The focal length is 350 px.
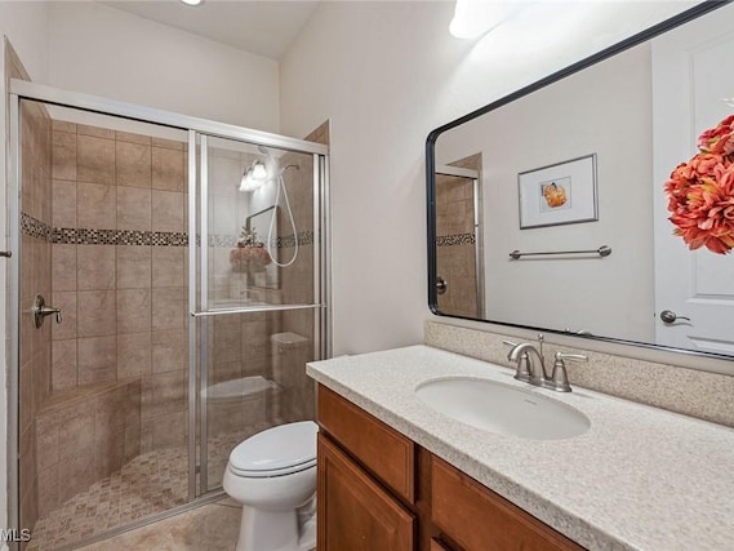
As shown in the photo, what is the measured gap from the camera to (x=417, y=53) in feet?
4.84

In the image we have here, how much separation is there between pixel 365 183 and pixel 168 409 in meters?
1.92

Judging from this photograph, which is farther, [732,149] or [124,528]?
[124,528]

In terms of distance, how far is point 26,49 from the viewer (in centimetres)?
156

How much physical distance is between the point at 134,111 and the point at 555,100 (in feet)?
5.61

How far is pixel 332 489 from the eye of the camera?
1.01 meters

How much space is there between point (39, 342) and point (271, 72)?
94.8 inches

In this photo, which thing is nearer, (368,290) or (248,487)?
(248,487)

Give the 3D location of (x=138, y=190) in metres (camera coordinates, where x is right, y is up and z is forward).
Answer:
(-1.51, 0.56, 2.26)

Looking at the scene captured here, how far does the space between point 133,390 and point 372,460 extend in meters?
2.04

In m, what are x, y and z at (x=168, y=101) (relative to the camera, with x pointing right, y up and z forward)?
(-1.37, 1.20, 2.37)

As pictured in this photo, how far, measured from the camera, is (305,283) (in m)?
2.12

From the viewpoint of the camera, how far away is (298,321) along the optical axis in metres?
2.13

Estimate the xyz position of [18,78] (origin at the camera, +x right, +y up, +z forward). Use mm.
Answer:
(-1473, 834, 1433)

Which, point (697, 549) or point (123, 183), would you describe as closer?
point (697, 549)

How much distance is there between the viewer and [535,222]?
3.52 ft

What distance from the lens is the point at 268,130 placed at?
280 cm

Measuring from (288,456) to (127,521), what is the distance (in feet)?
3.16

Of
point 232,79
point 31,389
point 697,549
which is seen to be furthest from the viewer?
point 232,79

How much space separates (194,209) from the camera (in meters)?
1.74

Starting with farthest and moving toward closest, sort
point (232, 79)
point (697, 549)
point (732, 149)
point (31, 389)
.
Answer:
point (232, 79) → point (31, 389) → point (732, 149) → point (697, 549)

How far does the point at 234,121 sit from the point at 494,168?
2196 millimetres

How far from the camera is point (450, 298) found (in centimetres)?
135
